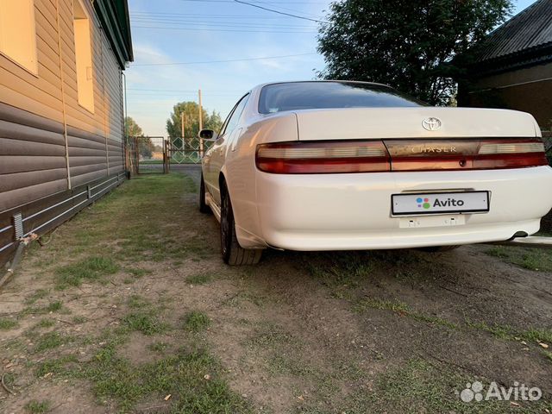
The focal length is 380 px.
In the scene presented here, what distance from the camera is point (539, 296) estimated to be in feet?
8.09

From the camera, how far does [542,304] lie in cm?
232

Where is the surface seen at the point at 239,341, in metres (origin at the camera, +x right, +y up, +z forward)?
(-0.18, -0.68, 1.92)

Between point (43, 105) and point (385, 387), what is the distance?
4.47 metres

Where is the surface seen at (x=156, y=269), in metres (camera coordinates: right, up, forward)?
(-0.95, -0.50, 3.04)

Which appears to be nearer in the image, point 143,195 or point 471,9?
point 143,195

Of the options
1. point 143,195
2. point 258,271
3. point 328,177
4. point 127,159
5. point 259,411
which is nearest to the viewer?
point 259,411

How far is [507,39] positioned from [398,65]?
5.31 meters

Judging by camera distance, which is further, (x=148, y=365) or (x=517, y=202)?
(x=517, y=202)

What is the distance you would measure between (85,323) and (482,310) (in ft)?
7.41

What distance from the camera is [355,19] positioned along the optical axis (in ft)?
54.5

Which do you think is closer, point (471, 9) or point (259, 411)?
point (259, 411)

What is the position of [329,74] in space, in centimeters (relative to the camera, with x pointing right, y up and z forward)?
(260, 638, 1834)

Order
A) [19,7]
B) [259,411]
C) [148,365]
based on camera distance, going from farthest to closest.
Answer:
[19,7] > [148,365] > [259,411]

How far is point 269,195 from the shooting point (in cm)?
202

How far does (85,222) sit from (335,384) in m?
4.39

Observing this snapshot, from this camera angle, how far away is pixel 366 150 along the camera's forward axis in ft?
6.64

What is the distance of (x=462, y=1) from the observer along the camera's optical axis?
15.3m

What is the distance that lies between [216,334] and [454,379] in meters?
1.13

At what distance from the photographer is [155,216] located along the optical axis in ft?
17.6

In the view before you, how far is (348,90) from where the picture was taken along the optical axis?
3.10 meters

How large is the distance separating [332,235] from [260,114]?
1.07m

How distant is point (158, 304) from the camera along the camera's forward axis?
234cm
